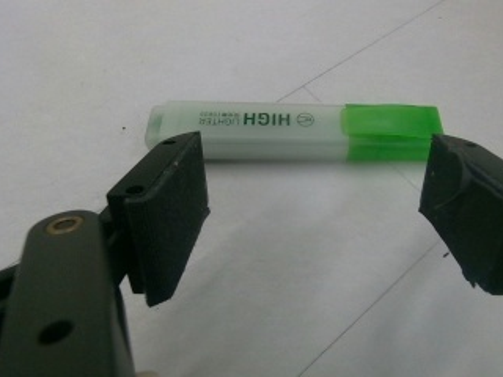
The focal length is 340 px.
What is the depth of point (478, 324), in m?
0.116
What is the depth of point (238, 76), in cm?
16.9
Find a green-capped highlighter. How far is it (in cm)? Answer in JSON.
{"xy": [252, 131], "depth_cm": 13.7}
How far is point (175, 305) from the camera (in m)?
0.117
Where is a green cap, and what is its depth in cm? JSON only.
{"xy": [389, 129], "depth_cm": 13.8}
